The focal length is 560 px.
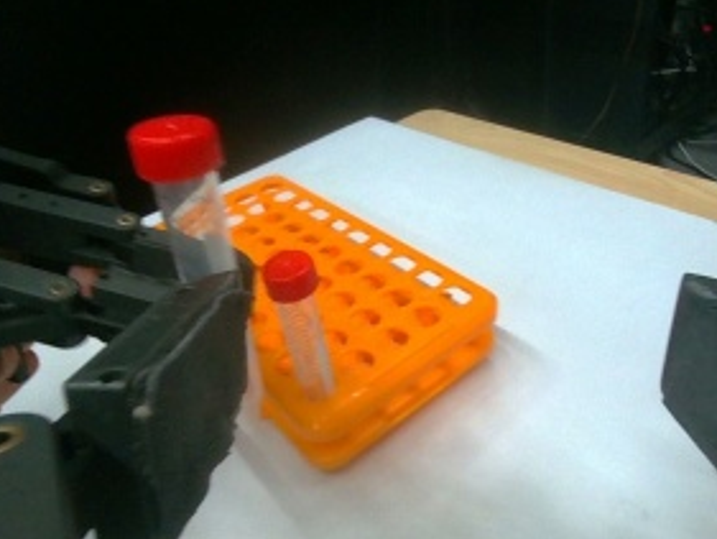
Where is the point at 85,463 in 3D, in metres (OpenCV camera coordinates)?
(-0.030, 0.021, 0.062)

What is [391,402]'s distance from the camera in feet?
0.906

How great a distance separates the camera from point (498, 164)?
0.514m

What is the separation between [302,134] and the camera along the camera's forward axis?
4.440ft

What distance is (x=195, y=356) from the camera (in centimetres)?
7.4

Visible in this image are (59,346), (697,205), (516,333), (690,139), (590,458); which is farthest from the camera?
(690,139)

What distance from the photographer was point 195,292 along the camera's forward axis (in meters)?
0.086

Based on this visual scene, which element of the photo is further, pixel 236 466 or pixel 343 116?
pixel 343 116

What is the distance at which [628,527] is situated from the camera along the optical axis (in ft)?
0.748

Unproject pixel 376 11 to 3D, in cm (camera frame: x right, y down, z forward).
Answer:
(5.0, -68.1, 146.8)

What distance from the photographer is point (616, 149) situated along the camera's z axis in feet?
5.073

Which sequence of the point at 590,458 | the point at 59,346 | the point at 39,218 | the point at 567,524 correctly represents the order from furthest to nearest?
the point at 590,458
the point at 567,524
the point at 39,218
the point at 59,346

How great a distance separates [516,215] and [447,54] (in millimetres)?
1280

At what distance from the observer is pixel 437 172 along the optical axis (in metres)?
0.521

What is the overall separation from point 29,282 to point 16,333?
0.014 m

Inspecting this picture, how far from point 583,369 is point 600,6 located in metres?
1.324

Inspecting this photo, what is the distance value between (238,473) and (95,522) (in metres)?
0.234

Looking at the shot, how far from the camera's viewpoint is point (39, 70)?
880 mm

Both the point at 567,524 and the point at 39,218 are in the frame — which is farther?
the point at 567,524

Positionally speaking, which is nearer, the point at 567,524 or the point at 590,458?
the point at 567,524

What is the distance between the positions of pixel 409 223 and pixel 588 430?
23.2cm

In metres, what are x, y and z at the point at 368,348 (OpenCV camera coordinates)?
(0.006, 0.039, 0.277)

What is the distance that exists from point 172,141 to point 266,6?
1.174 meters
